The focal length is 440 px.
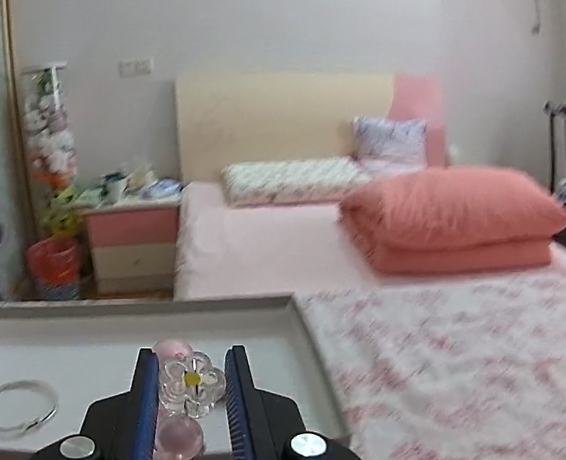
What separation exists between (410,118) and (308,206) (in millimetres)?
950

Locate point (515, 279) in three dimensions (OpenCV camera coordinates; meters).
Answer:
(0.327, 0.063, 0.557)

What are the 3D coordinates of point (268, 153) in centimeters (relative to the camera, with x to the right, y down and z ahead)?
(-7.0, -40.2, 231.8)

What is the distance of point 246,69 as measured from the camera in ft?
7.374

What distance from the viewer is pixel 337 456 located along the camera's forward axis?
0.241 ft

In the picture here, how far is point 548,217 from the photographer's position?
126.0 cm

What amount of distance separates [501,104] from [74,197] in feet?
8.589

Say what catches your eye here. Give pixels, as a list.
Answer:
- clear flower charm (192,382)

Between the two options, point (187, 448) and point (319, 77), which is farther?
point (319, 77)

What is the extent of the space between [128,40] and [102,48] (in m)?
0.150

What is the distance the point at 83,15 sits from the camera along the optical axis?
1990 mm

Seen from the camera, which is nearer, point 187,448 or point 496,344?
point 187,448

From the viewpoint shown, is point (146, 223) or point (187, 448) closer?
point (187, 448)

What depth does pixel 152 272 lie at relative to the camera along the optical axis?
2.089m

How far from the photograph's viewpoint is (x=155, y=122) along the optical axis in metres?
2.240

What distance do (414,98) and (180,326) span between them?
2295 millimetres

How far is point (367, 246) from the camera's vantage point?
1.431 m

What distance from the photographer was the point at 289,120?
7.525 ft
